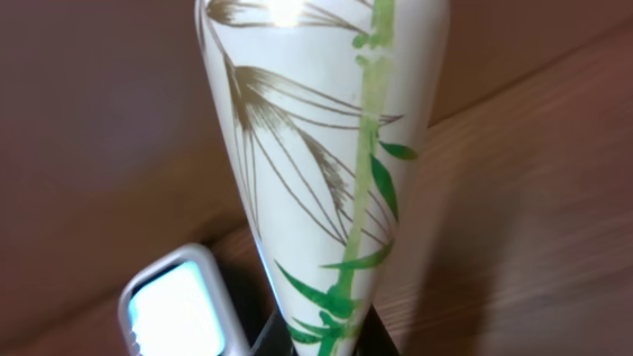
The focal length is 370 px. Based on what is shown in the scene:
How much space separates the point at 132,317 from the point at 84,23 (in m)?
0.20

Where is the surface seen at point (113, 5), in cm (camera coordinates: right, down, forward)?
(-10.4, -8.9, 18.7)

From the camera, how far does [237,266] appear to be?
34.9 cm

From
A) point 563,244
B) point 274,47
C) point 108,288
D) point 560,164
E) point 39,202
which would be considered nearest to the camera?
point 274,47

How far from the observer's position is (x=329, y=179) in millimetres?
60

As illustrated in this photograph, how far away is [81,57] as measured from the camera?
0.674ft

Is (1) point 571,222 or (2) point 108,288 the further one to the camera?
(2) point 108,288

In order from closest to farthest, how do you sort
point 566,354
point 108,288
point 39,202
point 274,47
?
point 274,47 < point 566,354 < point 39,202 < point 108,288

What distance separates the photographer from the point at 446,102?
312mm

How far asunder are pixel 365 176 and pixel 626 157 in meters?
0.28

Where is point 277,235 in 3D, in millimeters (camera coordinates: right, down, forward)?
(-7, 10, 65)

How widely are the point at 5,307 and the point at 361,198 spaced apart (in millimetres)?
537

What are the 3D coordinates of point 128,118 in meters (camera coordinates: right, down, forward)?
(-0.127, -0.040, 0.247)

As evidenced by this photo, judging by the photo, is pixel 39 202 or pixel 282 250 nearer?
pixel 282 250

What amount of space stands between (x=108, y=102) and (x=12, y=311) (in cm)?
37.2

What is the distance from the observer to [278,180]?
0.203 ft

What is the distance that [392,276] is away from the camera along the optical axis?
287 mm

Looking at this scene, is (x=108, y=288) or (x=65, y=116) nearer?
(x=65, y=116)

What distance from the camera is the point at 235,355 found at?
24.7 cm

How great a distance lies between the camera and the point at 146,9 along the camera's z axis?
0.632ft

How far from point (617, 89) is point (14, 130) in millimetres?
426

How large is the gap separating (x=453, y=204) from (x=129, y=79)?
0.813 feet

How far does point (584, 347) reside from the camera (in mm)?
217
